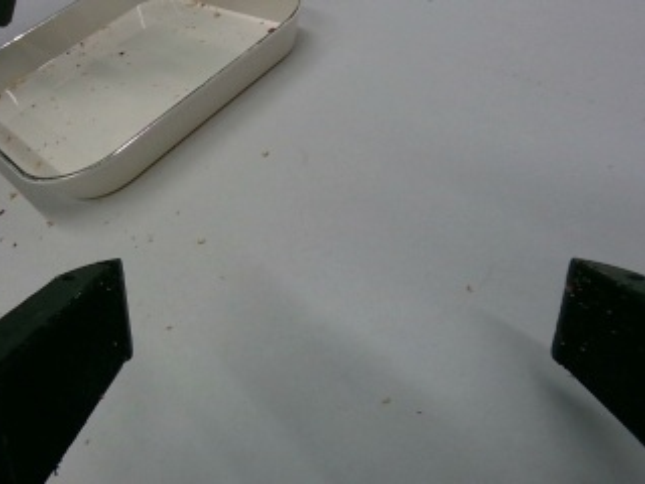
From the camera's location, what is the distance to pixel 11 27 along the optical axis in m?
0.30

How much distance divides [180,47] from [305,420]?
0.20 meters

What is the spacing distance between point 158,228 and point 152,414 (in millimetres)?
67

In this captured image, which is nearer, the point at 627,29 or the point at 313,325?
the point at 313,325

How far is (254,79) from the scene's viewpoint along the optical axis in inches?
7.66

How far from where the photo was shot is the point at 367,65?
0.19 metres

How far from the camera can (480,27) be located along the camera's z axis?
195mm

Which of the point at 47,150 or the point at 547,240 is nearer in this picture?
the point at 547,240

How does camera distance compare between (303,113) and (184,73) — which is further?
(184,73)

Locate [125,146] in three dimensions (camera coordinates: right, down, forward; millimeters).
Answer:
(-72, -35, 157)

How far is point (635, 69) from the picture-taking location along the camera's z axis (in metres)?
0.16

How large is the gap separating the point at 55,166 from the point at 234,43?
0.10 metres

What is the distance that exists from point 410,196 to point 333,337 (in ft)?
0.18

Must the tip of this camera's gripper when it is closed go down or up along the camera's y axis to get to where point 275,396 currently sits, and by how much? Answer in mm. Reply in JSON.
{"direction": "down", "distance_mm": 32}

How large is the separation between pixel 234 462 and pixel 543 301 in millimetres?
88

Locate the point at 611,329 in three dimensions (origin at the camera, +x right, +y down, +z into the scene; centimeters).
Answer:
(4.9, 1.5, 7.7)

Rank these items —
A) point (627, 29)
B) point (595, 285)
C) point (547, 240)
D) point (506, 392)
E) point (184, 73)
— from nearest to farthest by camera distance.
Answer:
point (595, 285)
point (506, 392)
point (547, 240)
point (627, 29)
point (184, 73)

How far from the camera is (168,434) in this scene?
111mm

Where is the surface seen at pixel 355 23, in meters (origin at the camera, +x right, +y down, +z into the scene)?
(0.016, -0.107, 0.215)

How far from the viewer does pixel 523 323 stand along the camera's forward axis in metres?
0.11

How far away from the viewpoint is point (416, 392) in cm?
10.8

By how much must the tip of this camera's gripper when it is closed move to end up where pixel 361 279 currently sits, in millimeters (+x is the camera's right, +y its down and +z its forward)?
(9, 2, 17)

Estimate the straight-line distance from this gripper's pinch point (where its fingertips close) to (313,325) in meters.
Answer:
0.02

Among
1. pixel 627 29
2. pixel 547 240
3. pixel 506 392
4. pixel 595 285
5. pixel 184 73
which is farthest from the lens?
pixel 184 73

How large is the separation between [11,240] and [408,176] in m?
0.15

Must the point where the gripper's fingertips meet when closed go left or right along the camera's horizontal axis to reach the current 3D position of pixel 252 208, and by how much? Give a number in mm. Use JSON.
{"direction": "left", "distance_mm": 27}

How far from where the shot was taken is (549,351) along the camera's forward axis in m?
0.11
